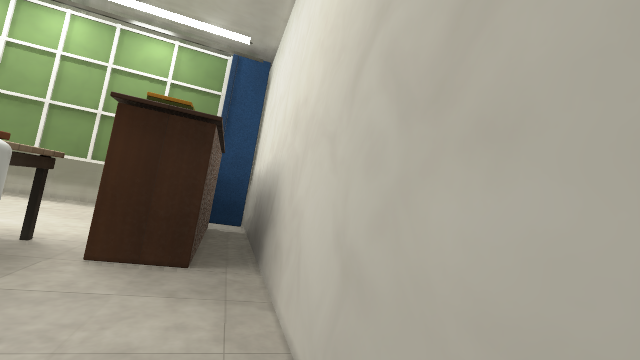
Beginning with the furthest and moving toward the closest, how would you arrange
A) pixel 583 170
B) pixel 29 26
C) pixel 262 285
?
pixel 29 26 > pixel 262 285 > pixel 583 170

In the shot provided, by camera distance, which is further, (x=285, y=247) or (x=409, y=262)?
(x=285, y=247)

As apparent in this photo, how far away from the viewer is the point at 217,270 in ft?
7.848

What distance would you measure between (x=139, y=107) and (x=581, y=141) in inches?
102.08

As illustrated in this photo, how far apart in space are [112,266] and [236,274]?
2.871 feet

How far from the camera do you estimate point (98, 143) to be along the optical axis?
471.4 cm

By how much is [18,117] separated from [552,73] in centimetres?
641.9

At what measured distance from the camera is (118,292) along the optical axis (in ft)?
5.430

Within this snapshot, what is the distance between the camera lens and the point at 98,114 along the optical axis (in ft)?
15.409

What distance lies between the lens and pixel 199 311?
1585 mm

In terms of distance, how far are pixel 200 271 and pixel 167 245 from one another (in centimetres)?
32.9

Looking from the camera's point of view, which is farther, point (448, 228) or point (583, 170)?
point (448, 228)

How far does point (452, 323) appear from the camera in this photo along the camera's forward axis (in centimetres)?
50.0

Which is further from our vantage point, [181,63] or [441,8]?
[181,63]

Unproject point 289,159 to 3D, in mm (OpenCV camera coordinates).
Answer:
(-236, -158, 2216)

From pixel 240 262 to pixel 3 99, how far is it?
4780mm

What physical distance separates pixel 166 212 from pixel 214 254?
2.728 feet

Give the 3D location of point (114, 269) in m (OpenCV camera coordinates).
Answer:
(-1.443, 0.629, 2.016)

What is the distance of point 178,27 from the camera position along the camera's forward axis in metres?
5.035

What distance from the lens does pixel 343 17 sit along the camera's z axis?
1.499 metres

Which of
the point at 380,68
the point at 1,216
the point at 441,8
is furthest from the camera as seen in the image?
the point at 1,216

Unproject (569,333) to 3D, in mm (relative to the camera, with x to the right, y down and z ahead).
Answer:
(295, 181, 339)

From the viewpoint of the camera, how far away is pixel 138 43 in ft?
16.138
